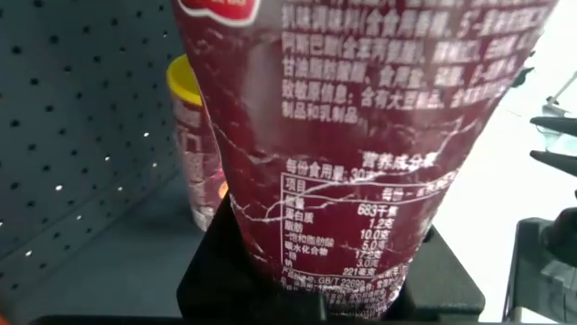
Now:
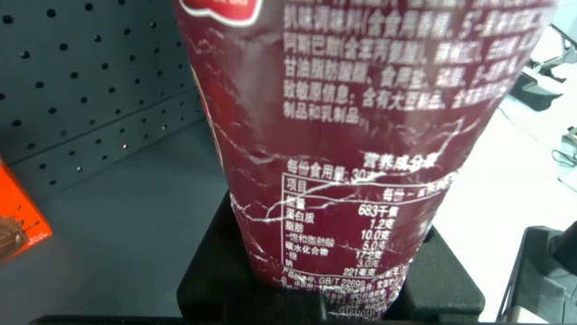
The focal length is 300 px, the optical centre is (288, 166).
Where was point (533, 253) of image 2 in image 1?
[527, 247]
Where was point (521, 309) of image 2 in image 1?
[523, 309]
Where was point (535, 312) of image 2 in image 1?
[536, 310]
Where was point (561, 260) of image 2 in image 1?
[554, 250]
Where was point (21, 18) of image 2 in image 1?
out of view
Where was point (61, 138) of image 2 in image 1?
[21, 239]
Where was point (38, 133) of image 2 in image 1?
out of view
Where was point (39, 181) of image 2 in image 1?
[4, 286]
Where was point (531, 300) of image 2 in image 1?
[531, 297]
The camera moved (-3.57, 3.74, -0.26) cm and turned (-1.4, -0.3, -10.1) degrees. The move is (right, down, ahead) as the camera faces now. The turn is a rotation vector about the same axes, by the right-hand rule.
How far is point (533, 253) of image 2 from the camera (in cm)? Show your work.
Same point in image 1: (527, 247)
Lens distortion: small
Corrected for the turn = (527, 247) rotated by (1.4, 0.3, 10.1) degrees = (510, 280)
Disparity in y = 280 - 253 = 27 px
Pixels from centre = 280 - 166 = 114 px
Depth = (focal length * move down - pixels from centre * move ahead) / disparity = (300 * 3.74 - 114 * (-0.26)) / 27 = (1122 - (-29.64)) / 27 = 1151.64 / 27 = 42.7 cm
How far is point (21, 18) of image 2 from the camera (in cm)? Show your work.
Same point in image 1: out of view, so can't triangulate
Estimated depth ~ 18.7 cm
